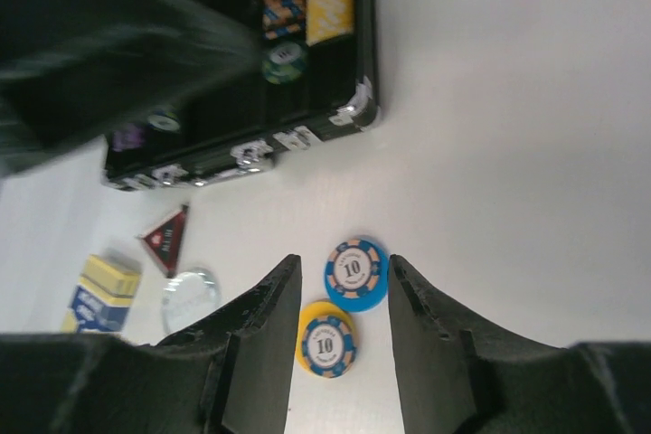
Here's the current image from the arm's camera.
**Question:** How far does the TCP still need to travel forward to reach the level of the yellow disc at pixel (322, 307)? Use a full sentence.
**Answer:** Only counting the approach direction, the yellow disc at pixel (322, 307) is forward of the fingertip plane by 4.2 centimetres.

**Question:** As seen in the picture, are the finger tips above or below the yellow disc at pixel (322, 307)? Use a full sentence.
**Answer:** In the picture, the finger tips are above the yellow disc at pixel (322, 307).

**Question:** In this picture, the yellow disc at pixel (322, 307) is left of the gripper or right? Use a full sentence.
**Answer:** In the photo, the yellow disc at pixel (322, 307) is found to the left of the gripper.

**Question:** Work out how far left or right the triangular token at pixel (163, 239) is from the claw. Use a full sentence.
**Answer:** To line the gripper up with the triangular token at pixel (163, 239), it needs to move 17.6 centimetres to the left.

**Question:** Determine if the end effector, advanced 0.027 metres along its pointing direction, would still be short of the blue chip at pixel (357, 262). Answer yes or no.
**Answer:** yes

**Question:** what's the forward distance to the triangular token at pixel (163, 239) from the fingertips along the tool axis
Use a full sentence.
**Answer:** The forward distance from the fingertips along the gripper's axis to the triangular token at pixel (163, 239) is 13.7 centimetres.

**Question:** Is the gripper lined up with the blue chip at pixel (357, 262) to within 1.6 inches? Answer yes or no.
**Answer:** no

